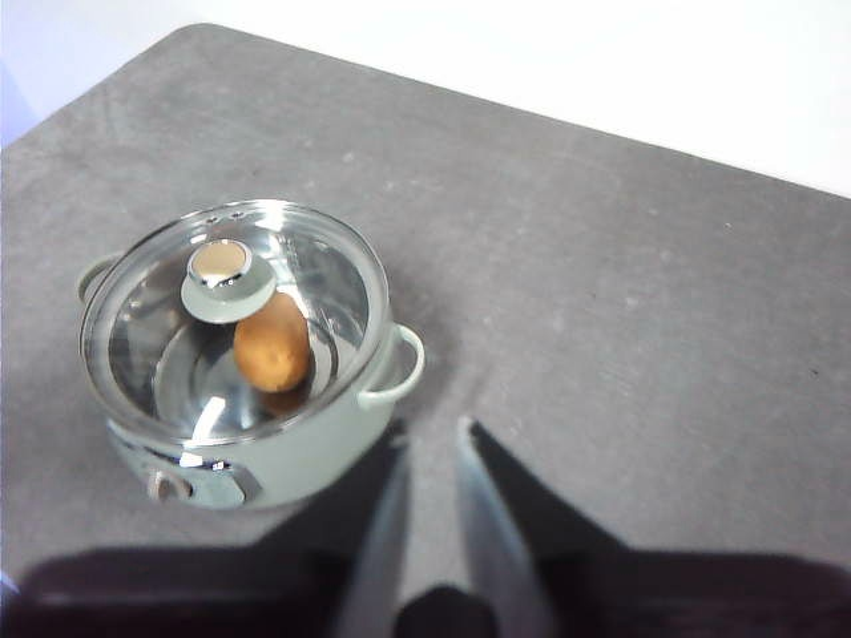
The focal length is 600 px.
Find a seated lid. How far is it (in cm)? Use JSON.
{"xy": [232, 313], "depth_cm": 43.9}
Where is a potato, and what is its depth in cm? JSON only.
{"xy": [273, 343], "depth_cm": 49.7}
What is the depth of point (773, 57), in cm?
67.8
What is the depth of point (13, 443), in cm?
55.3
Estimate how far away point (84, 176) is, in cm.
77.9
